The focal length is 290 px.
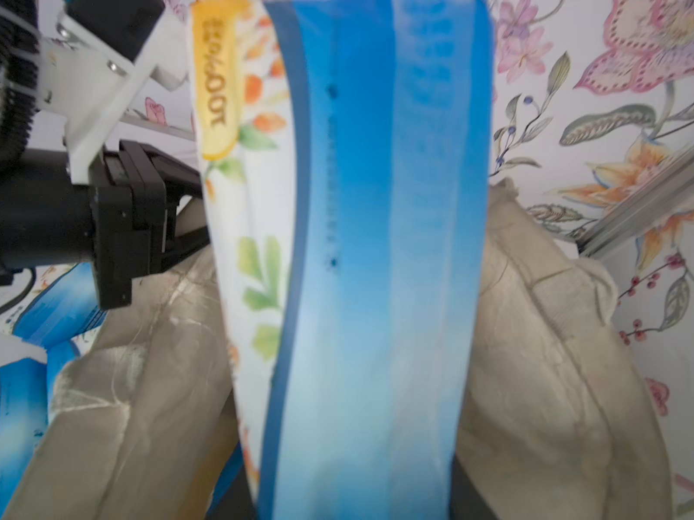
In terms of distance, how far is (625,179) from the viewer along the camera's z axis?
0.469m

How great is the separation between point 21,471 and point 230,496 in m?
0.337

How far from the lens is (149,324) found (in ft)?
0.624

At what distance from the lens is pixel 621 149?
1.438 feet

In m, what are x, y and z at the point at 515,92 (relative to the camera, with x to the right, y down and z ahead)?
(0.249, -0.231, 0.420)

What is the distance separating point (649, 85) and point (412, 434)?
21.55 inches

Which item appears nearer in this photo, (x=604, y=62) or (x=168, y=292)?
(x=168, y=292)

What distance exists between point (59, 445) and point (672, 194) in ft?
2.329

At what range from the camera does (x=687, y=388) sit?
1.229 feet

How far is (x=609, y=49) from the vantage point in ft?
1.158

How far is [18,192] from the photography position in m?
0.130

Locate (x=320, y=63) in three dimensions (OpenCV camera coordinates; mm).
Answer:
(-5, -33, 52)

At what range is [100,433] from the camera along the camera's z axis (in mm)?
149

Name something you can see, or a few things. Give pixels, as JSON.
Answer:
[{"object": "blue-and-white tissue pack", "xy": [369, 271]}]

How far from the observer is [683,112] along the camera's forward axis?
14.96 inches

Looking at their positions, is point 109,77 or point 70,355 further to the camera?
point 70,355

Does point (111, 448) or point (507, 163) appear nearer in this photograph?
point (111, 448)
